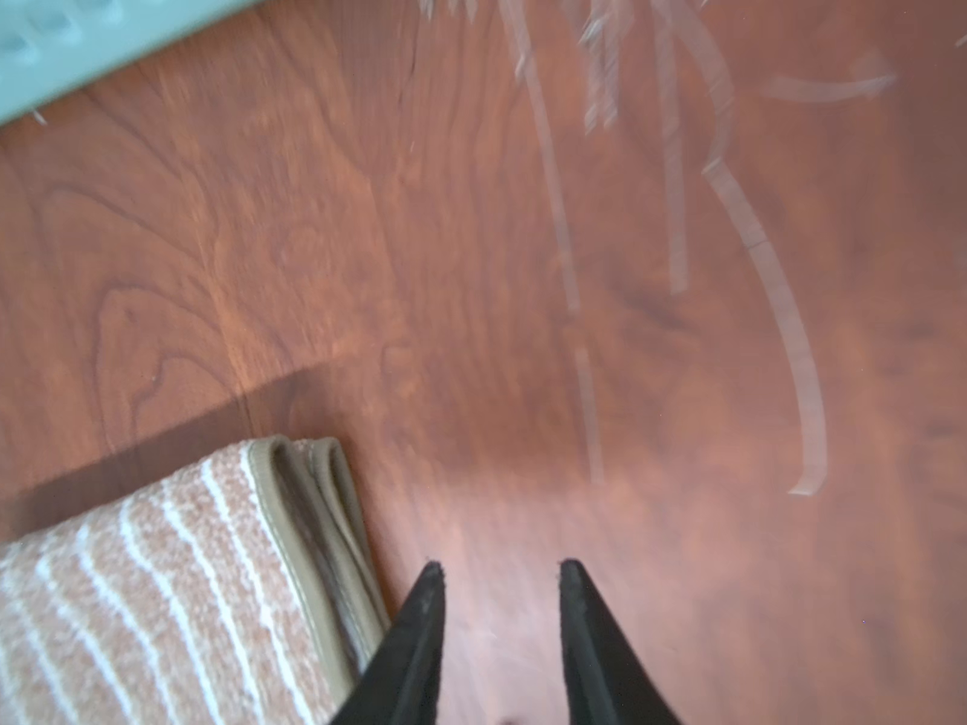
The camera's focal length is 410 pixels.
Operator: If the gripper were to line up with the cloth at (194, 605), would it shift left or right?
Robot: Left.
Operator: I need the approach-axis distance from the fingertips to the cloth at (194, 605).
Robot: Approximately 0.027 meters.
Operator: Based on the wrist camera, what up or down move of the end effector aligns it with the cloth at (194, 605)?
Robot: Down: 0.047 meters.
